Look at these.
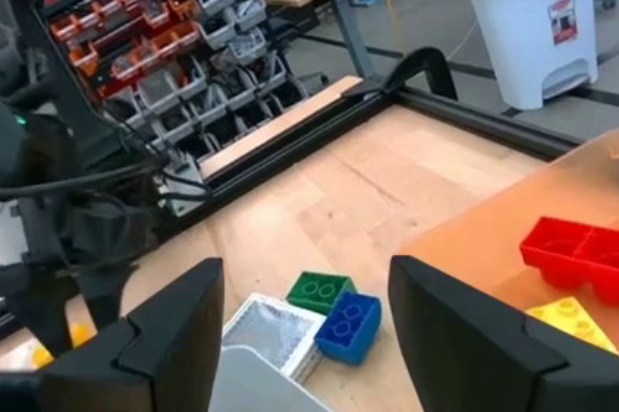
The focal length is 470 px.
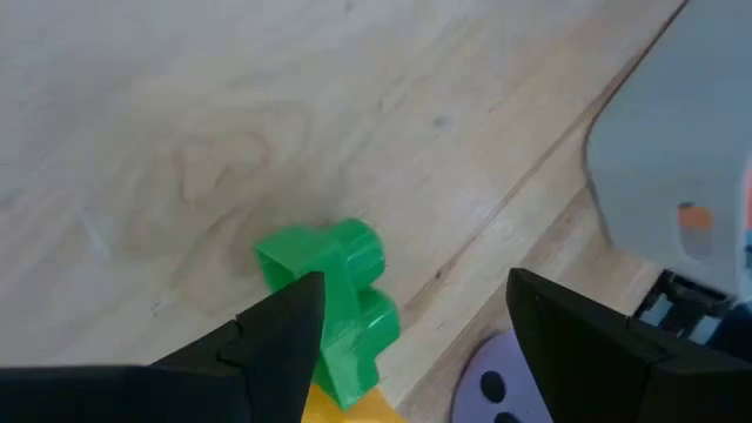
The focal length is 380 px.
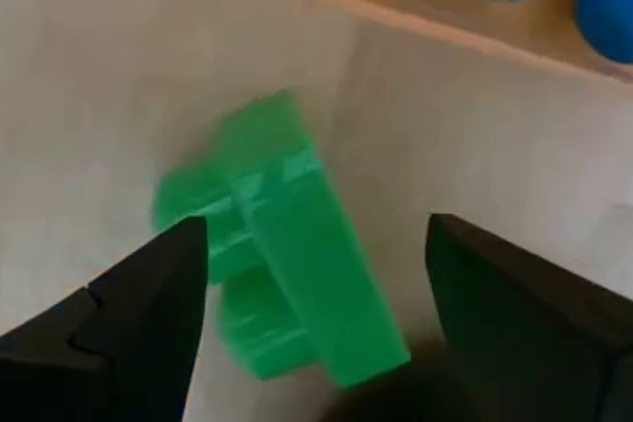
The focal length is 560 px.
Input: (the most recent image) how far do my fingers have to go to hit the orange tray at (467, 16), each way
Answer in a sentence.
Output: The TCP reaches the orange tray at (467, 16) after a tool-frame translation of 4.2 cm right, 3.5 cm up and 5.0 cm forward.
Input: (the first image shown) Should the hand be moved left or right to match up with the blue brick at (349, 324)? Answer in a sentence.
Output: Relative to the gripper, the blue brick at (349, 324) is on the right.
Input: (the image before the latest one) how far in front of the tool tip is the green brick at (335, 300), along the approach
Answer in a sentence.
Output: Ignoring sideways offset, the green brick at (335, 300) is ahead of the fingertips along the gripper's pointing direction by 0.9 cm.
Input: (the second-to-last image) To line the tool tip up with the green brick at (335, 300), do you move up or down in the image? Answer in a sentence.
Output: Going by the hand-eye camera, the hand must shift toward the green brick at (335, 300) down.
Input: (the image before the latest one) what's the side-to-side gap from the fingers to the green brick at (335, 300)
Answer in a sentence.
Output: To line the gripper up with the green brick at (335, 300), it needs to move 2.4 cm left.
